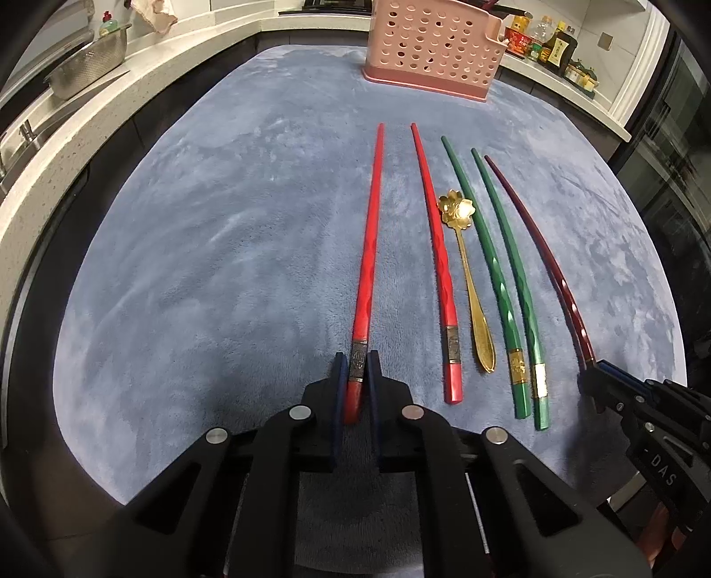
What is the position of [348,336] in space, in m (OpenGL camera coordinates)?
(-0.004, -0.024, -0.135)

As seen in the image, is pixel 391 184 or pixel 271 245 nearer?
pixel 271 245

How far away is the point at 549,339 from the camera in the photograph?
0.143 metres

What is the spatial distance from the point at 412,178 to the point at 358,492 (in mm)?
203

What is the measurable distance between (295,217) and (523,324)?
158 millimetres

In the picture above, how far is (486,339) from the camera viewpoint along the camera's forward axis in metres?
0.137

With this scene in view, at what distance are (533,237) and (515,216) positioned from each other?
22 millimetres

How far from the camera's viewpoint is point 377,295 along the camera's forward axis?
146mm

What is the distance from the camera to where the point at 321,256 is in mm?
153

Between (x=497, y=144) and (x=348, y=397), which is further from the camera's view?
(x=497, y=144)

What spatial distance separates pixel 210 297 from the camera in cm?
13.6

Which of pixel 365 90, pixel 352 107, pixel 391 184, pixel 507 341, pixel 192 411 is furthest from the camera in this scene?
pixel 365 90

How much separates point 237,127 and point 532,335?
0.972 feet

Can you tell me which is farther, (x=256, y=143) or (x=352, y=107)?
(x=352, y=107)

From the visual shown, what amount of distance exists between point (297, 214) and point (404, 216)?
0.069 meters

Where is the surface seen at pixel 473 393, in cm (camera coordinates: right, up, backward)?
(6.1, -5.4, -12.6)

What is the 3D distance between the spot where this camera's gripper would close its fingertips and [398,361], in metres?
0.021

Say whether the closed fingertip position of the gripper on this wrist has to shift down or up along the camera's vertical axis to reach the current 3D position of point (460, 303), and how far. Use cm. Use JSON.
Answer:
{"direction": "up", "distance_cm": 2.7}

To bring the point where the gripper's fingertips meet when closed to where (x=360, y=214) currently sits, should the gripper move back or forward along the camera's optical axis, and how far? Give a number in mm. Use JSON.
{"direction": "forward", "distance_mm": 40}

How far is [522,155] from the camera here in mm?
242

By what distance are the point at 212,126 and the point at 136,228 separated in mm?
136

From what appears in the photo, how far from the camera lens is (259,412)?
113mm

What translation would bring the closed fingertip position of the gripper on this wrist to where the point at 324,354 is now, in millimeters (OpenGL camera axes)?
(-15, 3, 1)

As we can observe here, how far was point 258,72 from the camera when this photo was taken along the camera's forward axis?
0.940ft

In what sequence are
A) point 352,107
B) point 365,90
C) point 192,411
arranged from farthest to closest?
point 365,90 → point 352,107 → point 192,411

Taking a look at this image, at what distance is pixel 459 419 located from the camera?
0.393ft

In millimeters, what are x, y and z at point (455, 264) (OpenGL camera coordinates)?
(61, 15, -160)
